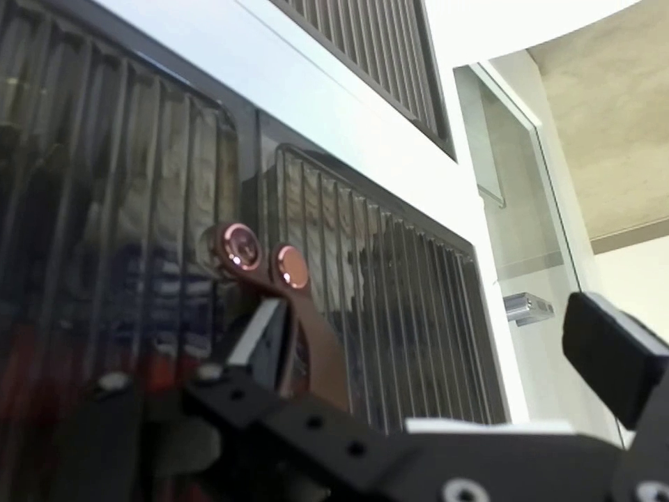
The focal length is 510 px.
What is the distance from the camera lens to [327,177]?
0.762 feet

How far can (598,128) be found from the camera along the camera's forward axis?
173.4 centimetres

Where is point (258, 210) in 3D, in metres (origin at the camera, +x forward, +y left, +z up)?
(0.190, 0.028, 0.015)

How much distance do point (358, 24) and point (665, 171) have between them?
1826 mm

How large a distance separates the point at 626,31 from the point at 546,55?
0.23m

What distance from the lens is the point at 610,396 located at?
13.7cm

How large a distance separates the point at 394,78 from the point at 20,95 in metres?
0.24

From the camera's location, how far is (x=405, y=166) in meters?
0.30

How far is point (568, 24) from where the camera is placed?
0.58 meters

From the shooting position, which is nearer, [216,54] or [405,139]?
[216,54]

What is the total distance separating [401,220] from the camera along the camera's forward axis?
0.28 m

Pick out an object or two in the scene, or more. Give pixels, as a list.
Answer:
- handle (324, 341)

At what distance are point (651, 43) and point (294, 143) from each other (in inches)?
70.83

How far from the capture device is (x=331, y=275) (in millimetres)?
216

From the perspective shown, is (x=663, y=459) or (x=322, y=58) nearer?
(x=663, y=459)

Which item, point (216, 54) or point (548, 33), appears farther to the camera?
point (548, 33)

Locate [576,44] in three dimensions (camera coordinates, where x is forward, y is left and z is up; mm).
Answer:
(1646, -769, 655)

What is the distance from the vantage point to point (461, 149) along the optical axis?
376 millimetres
